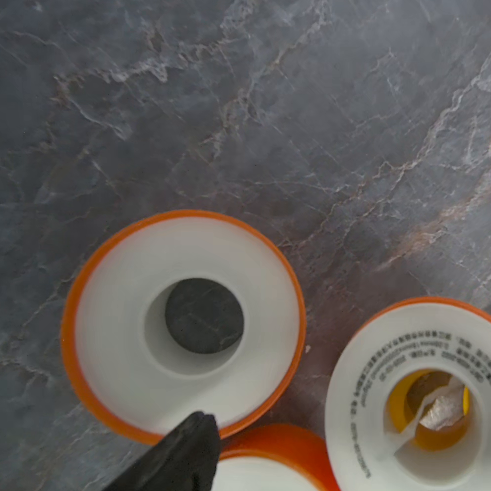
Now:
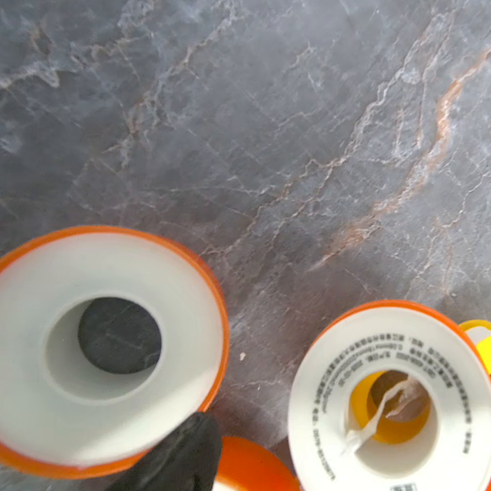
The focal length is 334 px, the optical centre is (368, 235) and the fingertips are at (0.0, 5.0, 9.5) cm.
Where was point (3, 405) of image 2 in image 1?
[106, 370]
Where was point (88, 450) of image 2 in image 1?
[169, 420]
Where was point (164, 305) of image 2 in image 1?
[248, 290]
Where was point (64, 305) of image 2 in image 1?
[162, 283]
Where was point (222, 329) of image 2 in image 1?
[299, 319]
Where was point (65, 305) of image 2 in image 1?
[163, 283]
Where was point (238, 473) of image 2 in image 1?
[306, 462]
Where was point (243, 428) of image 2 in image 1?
[303, 420]
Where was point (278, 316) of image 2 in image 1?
[343, 312]
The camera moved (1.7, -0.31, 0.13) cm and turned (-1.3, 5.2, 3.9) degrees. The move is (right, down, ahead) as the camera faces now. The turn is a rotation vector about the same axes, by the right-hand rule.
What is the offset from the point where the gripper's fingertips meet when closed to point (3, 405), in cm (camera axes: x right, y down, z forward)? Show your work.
In image 1: (106, 370)
Lens distortion: small
Without the rotation = (106, 370) rotated by (1.3, -5.2, -3.9) degrees = (67, 391)
Shift in x = 67 - 3 = 64 px
Pixels from centre = 67 - 368 = -301 px
Depth = (focal length * move right - pixels from centre * move ahead) / shift = (334 * 1.7 - (-301) * 0.13) / 64 = (567.8 - (-39.13)) / 64 = 606.93 / 64 = 9.5 cm
Right of the camera: about -10.4 cm
Down from the camera: about 4.5 cm
Offset = (right, down, depth) - fingertips = (-10.4, 4.5, 9.5) - (0.0, 5.0, 9.5) = (-10.4, -0.5, 0.0) cm
Would closing now pinch that exact spot? no
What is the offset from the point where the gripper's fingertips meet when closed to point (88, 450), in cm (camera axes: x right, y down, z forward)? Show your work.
In image 1: (169, 420)
Lens distortion: small
Without the rotation = (169, 420) rotated by (1.3, -5.2, -3.9) degrees = (142, 435)
Shift in x = 142 - 88 = 54 px
Pixels from centre = 142 - 368 = -226 px
Depth = (focal length * move right - pixels from centre * move ahead) / shift = (334 * 1.7 - (-226) * 0.13) / 54 = (567.8 - (-29.38)) / 54 = 597.18 / 54 = 11.1 cm
Right of the camera: about -9.4 cm
Down from the camera: about 6.7 cm
Offset = (right, down, depth) - fingertips = (-9.4, 6.7, 11.1) - (0.0, 5.0, 9.5) = (-9.4, 1.7, 1.6) cm
Would closing now pinch that exact spot? no
